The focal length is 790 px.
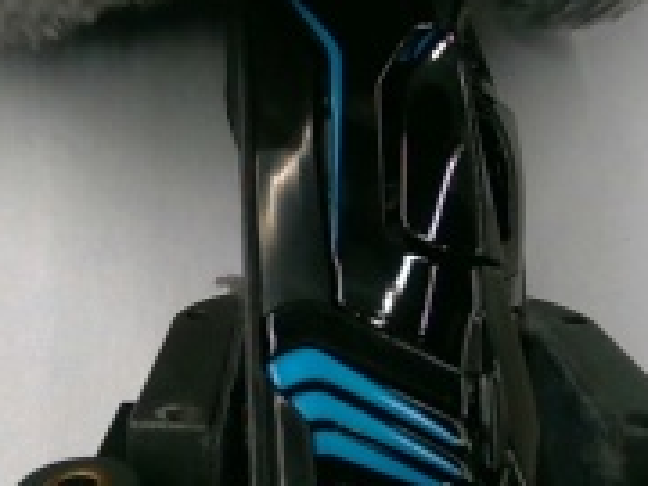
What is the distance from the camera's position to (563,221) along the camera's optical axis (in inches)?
5.62

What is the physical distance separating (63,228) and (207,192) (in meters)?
0.027

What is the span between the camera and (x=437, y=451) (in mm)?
74

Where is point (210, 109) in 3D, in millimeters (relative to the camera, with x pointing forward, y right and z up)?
(152, -22, 25)

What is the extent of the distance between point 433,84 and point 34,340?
82 millimetres

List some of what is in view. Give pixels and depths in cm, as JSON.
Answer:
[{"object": "black toy car", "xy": [372, 300], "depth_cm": 8.1}]

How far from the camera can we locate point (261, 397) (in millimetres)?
78

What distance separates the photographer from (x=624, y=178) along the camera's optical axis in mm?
147

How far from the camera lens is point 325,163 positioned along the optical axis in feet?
0.286

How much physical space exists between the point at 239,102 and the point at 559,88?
82mm

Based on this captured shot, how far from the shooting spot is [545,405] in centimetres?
8.3

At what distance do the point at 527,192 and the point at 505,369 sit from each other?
0.229ft

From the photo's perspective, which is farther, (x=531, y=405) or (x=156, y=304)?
(x=156, y=304)

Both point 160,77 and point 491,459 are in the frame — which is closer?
point 491,459

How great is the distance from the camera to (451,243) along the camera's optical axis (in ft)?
0.277

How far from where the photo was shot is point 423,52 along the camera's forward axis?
0.091 m

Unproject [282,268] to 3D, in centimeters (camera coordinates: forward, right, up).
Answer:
(8.4, -0.4, -0.3)
